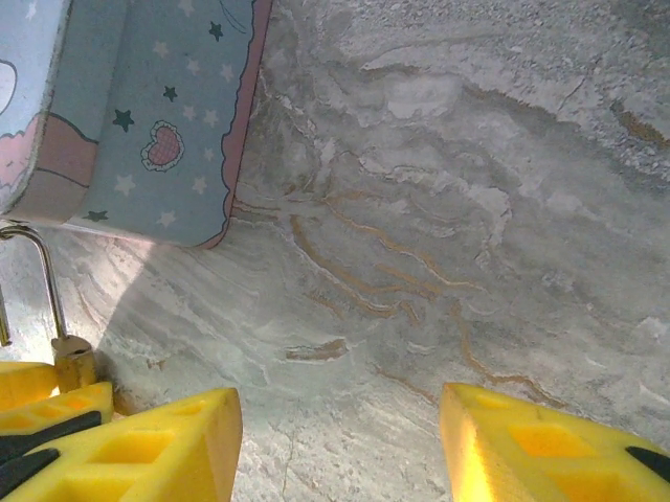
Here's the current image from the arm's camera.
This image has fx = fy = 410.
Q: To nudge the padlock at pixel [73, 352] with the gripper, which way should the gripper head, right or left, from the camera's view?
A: left
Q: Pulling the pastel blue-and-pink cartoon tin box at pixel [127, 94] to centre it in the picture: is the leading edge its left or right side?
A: right
